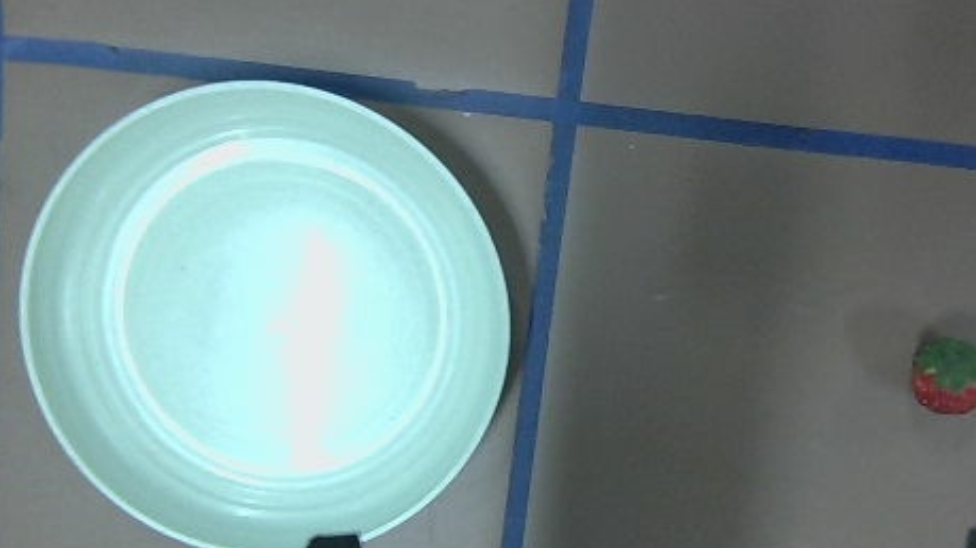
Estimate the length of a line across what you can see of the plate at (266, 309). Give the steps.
Actual size ~ 19.9 cm
Edge pixels: (22, 319), (509, 319)
Size in pixels = 509 - 22 = 487 px
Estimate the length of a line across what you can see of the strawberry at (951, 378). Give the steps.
Actual size ~ 3.1 cm
Edge pixels: (951, 338), (951, 413)
Size in pixels = 413 - 338 = 75 px
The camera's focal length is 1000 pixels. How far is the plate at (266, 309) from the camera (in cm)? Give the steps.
Distance = focal length * actual size / size in pixels = 1000 * 19.9 / 487 = 40.9 cm
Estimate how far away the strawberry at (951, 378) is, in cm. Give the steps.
Distance = focal length * actual size / size in pixels = 1000 * 3.1 / 75 = 41.3 cm
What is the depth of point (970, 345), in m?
0.41
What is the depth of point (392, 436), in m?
0.43
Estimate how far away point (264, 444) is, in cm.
43.4
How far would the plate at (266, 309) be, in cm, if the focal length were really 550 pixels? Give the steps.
Distance = focal length * actual size / size in pixels = 550 * 19.9 / 487 = 22.5 cm
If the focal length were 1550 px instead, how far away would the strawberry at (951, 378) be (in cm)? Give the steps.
Distance = focal length * actual size / size in pixels = 1550 * 3.1 / 75 = 64.1 cm
